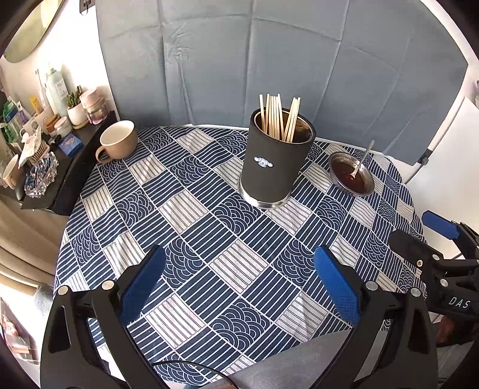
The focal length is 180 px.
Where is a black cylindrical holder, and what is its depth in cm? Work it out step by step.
Pixel: (271, 165)
Opposite edges: (245, 154), (301, 165)
Apparent span = sqrt((301 - 245)**2 + (165 - 154)**2) = 57 px
Actual span ~ 9.5 cm
Distance = focal length * actual span / apparent span = 180 * 9.5 / 57 = 30.0 cm
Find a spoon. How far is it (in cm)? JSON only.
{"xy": [353, 174], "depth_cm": 42.5}
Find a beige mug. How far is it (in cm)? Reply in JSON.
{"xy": [115, 137], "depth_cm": 38.2}
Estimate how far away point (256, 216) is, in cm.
35.2
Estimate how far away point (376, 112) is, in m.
0.392
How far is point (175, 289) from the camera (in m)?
0.258
